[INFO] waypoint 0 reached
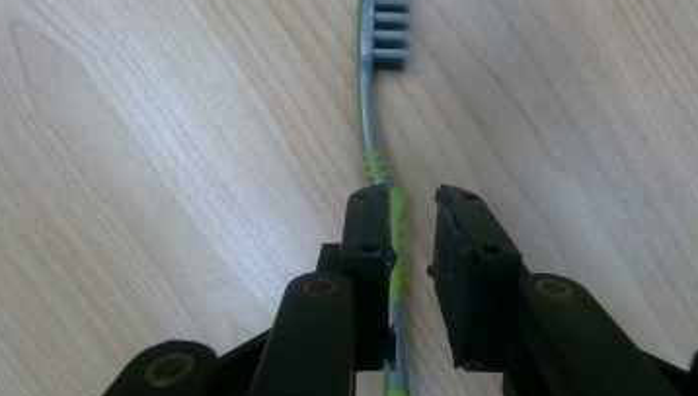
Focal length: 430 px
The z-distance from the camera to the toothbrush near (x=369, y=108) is 14.1cm.
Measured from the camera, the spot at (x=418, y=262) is 15.2cm away.
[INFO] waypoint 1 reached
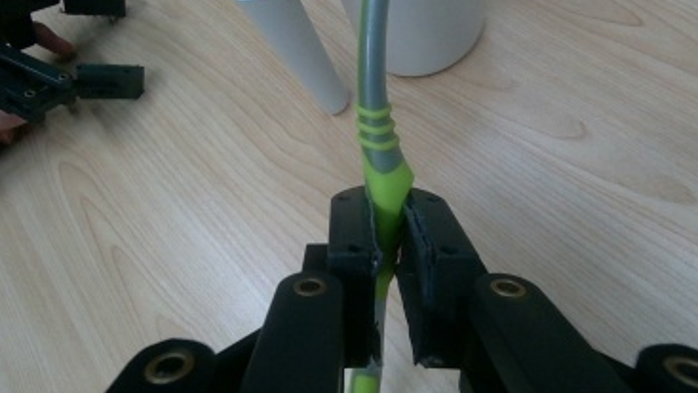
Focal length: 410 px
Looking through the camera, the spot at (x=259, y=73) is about 26.9cm away.
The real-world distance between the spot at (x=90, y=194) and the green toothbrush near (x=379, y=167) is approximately 25.6cm.
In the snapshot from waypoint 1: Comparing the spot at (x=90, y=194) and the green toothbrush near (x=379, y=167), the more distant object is the spot at (x=90, y=194).
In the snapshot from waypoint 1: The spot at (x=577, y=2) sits 21.9cm from the camera.
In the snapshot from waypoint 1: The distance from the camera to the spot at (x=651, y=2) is 20.8cm.
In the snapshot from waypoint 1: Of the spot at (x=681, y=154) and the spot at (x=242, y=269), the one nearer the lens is the spot at (x=681, y=154).
